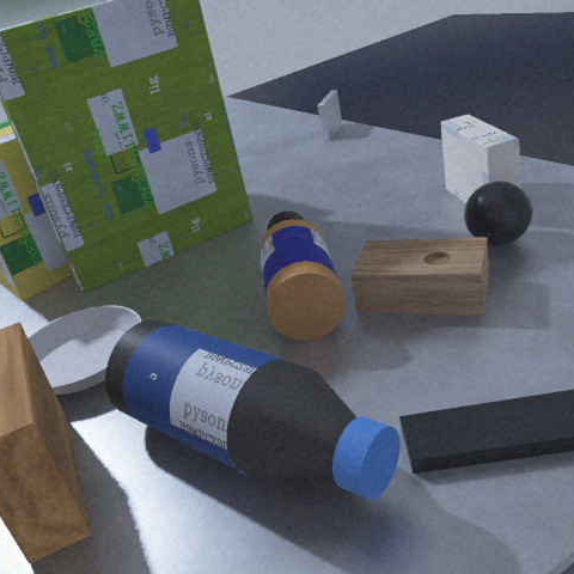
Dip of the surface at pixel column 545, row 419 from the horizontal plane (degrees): 0°
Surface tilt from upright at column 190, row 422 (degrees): 18°
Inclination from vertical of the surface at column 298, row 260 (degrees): 86°
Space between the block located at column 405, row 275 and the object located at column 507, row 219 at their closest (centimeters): 2.4 cm
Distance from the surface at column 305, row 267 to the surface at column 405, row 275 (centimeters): 5.9 cm
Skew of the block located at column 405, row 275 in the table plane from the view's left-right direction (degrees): 19°
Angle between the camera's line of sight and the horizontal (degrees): 30°
